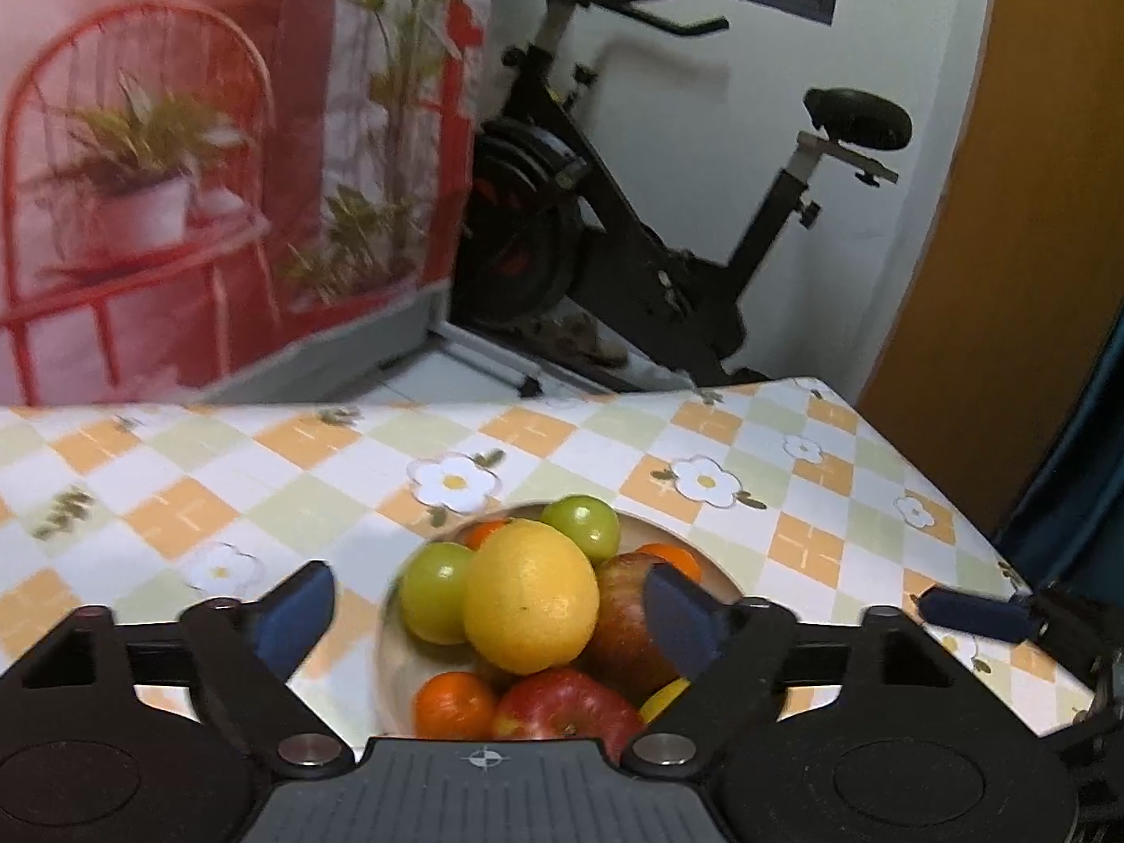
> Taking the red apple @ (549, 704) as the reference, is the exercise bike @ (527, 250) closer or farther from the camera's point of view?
farther
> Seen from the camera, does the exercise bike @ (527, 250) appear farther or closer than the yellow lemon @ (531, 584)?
farther
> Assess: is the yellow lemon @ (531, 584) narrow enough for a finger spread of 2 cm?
no
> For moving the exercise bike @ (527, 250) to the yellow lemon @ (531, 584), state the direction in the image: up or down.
down
